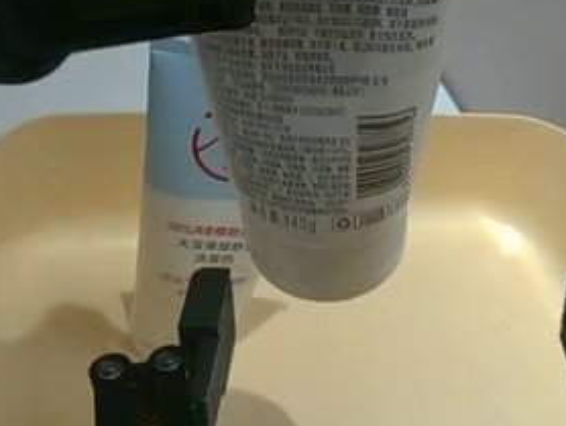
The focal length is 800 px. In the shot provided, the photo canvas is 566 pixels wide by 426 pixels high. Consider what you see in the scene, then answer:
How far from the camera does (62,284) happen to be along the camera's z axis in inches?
16.13

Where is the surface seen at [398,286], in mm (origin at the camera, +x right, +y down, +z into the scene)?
(66, 41, 460)

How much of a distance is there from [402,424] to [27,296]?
0.192 metres

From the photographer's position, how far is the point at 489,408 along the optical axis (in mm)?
419

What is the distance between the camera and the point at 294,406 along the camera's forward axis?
39.3 centimetres

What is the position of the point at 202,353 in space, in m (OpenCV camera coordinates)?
(-0.015, 0.027, 0.159)

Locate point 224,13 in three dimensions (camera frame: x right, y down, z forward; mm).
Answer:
(-8, -28, 113)

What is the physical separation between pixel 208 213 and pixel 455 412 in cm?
18.1

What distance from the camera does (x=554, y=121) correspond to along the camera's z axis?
0.506 metres

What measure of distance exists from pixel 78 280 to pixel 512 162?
26.1cm

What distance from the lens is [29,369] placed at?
37.2cm

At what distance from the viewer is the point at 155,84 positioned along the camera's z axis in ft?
0.929

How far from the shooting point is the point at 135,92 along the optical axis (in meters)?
0.496

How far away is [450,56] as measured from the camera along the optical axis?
61.2 centimetres

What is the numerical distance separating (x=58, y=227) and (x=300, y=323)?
0.134 meters

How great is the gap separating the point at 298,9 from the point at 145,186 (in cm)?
20.4

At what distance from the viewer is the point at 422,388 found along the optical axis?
41.8 centimetres
